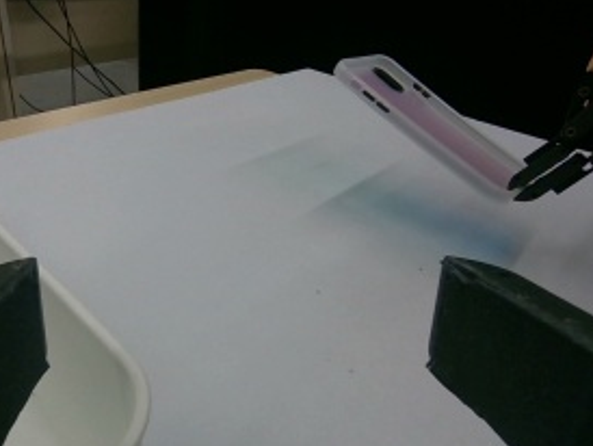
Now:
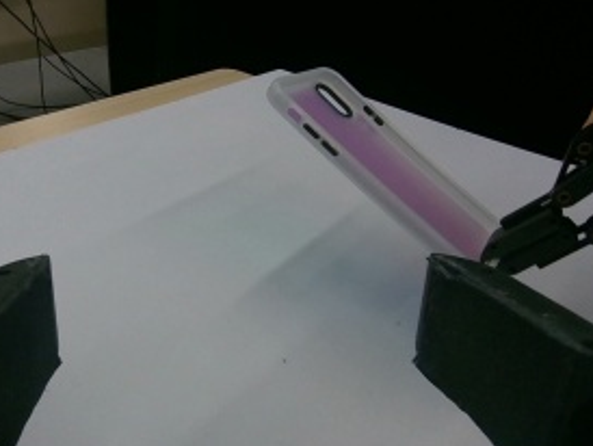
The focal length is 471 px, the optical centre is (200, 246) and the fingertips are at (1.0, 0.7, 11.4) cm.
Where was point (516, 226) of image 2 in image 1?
[535, 159]
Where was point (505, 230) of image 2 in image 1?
[527, 164]
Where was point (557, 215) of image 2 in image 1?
[567, 147]
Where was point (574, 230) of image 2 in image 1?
[582, 160]
